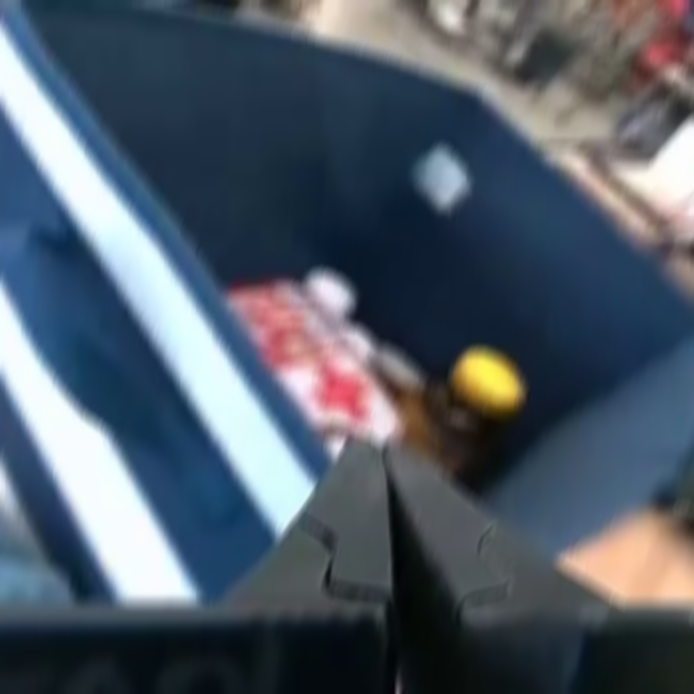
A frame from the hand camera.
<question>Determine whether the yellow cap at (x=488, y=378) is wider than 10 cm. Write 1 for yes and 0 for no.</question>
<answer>0</answer>
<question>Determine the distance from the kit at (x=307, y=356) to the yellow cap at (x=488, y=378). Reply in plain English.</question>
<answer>The actual distance between the kit at (x=307, y=356) and the yellow cap at (x=488, y=378) is close to 13.2 cm.</answer>
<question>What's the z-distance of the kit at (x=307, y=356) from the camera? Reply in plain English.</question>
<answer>Seen from the camera, the kit at (x=307, y=356) lies at a depth of 46.3 cm.</answer>
